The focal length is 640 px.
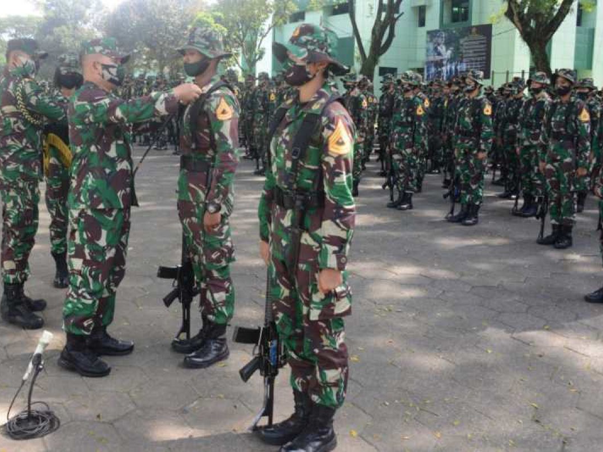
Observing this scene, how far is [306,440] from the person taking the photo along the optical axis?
3101 millimetres

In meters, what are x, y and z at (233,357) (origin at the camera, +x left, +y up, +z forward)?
(0.45, -0.88, 4.27)

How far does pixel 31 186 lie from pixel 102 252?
1.30 meters

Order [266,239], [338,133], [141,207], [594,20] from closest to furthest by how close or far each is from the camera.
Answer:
[338,133] → [266,239] → [141,207] → [594,20]

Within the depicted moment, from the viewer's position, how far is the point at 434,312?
5192 millimetres

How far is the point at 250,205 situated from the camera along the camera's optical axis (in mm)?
9607

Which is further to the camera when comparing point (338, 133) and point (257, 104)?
point (257, 104)

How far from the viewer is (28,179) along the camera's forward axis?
190 inches

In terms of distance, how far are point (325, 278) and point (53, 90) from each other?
10.7ft

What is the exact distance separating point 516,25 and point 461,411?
13399mm

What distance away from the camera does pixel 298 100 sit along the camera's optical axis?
3.09m

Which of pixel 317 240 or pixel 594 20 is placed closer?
pixel 317 240

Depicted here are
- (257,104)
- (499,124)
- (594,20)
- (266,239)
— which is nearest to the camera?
(266,239)

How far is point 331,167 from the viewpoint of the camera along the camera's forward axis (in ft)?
9.29

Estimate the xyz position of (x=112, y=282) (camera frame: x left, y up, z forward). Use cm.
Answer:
(123, -37, 415)

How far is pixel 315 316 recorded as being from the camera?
2.95 metres

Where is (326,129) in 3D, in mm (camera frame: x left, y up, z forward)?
(-114, 432, 2843)

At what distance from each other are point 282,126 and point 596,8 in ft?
114

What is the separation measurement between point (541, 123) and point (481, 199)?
1.28 m

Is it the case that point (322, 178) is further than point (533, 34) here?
No

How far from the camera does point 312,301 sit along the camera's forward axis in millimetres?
2972

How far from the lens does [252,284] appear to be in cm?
581

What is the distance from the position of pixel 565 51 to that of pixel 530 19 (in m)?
19.5
